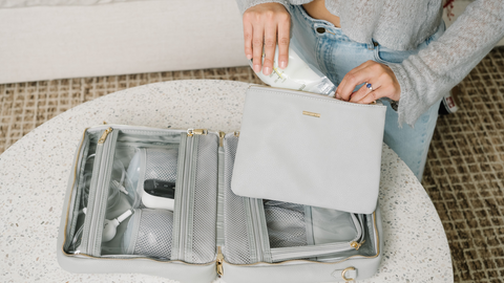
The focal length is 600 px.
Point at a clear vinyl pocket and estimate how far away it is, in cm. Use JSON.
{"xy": [142, 194], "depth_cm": 103.2}
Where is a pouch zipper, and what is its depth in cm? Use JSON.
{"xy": [187, 192], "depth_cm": 101.7}
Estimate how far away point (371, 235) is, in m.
1.000
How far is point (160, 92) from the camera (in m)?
1.247
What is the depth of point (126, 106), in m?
1.229
